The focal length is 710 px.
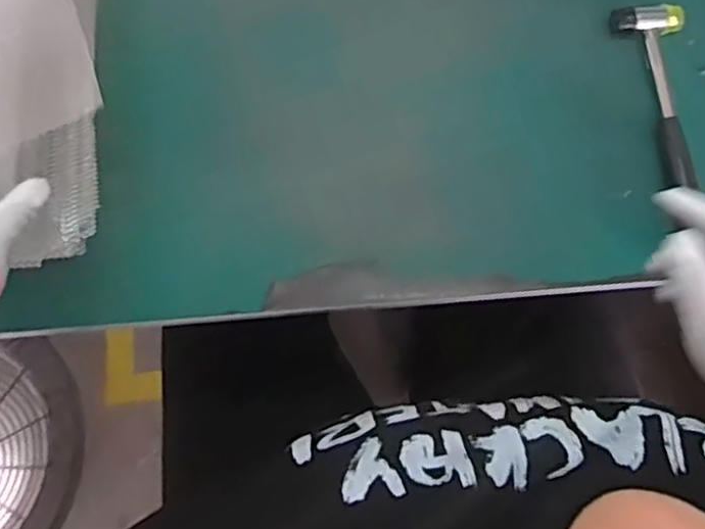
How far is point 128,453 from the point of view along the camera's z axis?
1248mm

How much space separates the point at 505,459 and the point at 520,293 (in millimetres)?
267

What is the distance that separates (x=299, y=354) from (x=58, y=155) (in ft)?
1.316

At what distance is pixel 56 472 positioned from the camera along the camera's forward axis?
112.1 cm

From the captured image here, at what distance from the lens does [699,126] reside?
2.061 feet

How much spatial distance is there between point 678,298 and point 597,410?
104mm

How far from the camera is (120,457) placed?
48.58 inches

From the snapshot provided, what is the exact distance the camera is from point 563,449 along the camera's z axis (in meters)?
0.349

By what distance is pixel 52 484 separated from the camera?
1110mm

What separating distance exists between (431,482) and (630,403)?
4.73 inches

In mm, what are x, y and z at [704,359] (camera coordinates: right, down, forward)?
(207, 55, 423)

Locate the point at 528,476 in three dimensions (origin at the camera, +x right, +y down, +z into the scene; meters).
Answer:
(0.081, 0.096, 0.335)

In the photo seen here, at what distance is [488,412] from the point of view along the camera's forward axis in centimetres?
38.1

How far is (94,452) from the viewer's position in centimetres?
119.5

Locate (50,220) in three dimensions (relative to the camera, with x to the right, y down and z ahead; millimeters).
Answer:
(-228, -35, 536)

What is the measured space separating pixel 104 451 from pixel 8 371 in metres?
0.230

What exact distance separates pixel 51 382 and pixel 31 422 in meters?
0.067

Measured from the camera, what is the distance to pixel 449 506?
32.1 centimetres
